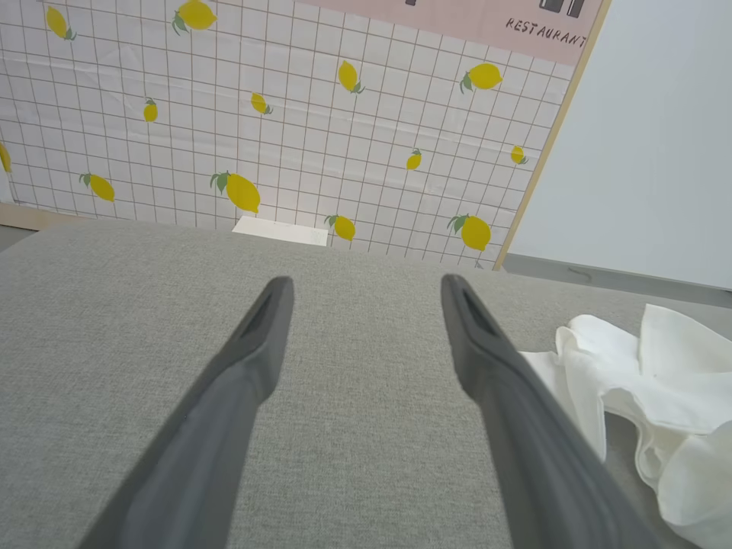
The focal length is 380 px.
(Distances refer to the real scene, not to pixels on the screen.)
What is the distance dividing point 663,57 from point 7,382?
1.39 m

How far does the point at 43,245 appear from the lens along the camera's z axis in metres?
0.35

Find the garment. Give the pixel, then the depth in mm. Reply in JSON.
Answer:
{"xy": [703, 397], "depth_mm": 288}

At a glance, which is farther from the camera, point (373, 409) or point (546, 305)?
point (546, 305)

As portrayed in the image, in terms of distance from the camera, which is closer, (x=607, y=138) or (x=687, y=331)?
(x=687, y=331)

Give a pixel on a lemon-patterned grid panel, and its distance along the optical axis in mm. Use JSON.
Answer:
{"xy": [292, 137], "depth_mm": 852}

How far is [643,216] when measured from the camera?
120.7cm

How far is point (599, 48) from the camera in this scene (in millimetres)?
934

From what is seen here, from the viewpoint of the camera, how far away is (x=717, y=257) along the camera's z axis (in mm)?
1301

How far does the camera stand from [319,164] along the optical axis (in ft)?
2.91

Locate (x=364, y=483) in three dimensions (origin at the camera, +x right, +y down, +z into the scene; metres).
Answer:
(-0.001, 0.114, 0.209)

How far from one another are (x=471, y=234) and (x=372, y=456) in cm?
84.9

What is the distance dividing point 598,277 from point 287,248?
4.229ft

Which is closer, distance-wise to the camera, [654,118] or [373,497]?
[373,497]

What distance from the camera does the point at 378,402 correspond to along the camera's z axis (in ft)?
0.84

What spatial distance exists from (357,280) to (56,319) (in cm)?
25.3

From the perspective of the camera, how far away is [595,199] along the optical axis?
3.833ft

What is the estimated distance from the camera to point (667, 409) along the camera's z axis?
0.27 meters

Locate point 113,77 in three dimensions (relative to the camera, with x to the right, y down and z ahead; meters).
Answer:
(-0.546, -0.426, 0.763)
